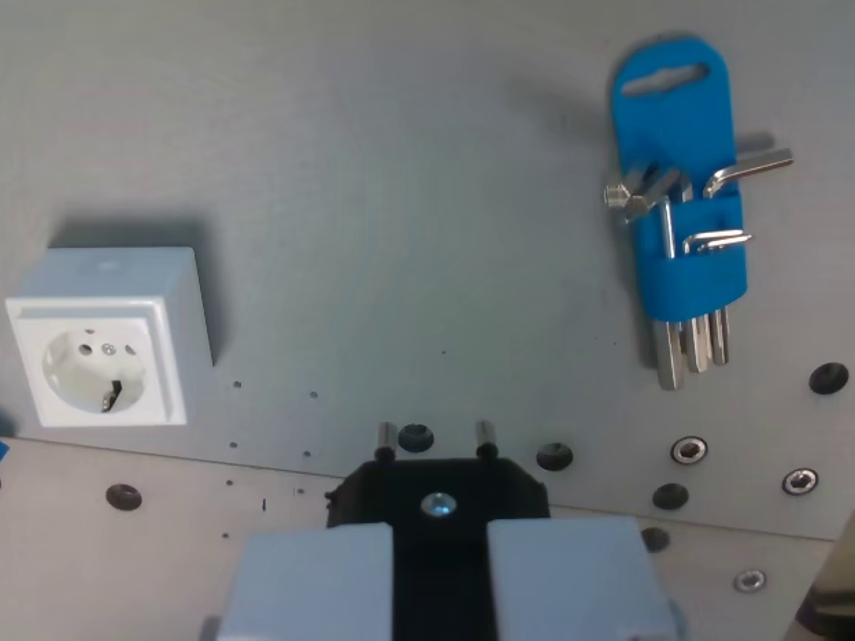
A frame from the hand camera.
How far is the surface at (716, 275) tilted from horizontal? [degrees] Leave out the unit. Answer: 22
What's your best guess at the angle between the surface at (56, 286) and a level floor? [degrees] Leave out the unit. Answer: 88
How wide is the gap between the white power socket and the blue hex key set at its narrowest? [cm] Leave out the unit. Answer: 16.7
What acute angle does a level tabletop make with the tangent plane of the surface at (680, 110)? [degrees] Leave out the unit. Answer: 8
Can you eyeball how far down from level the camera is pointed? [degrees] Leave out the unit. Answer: 60
